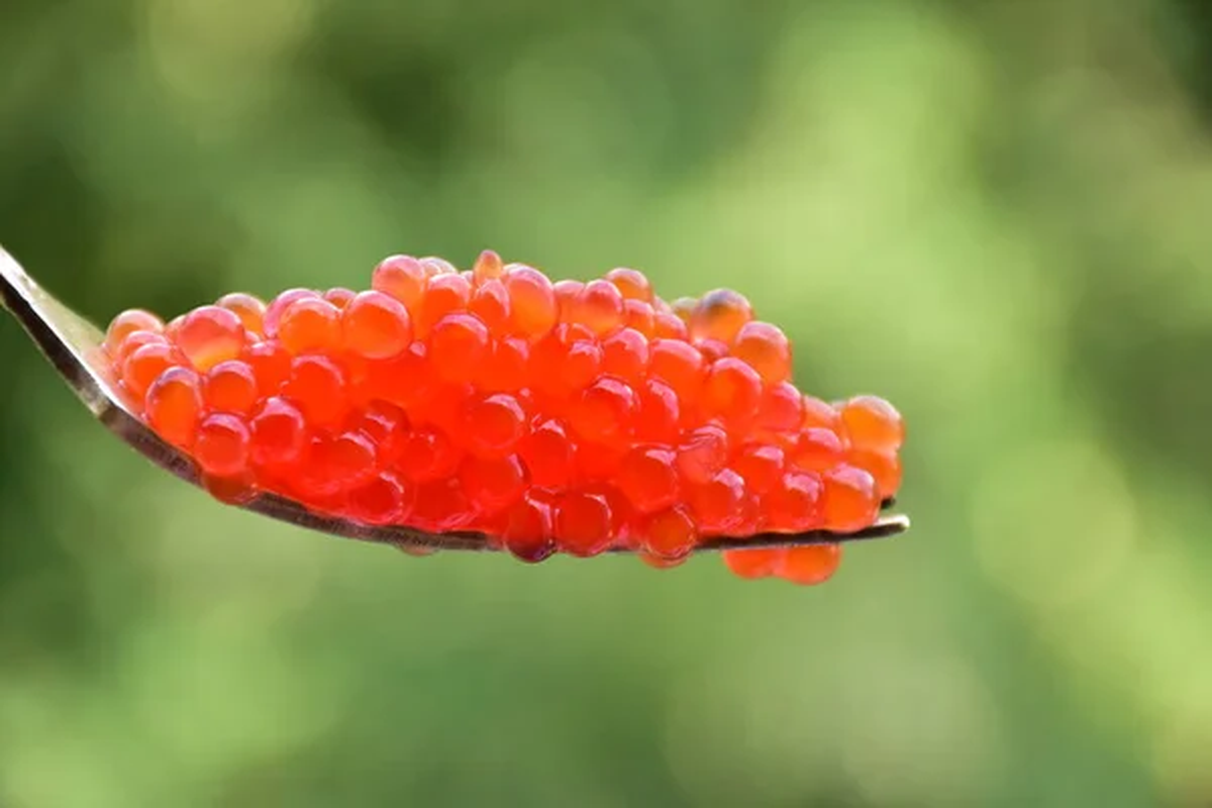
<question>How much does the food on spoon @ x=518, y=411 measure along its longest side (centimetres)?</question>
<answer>5.9 centimeters or so.</answer>
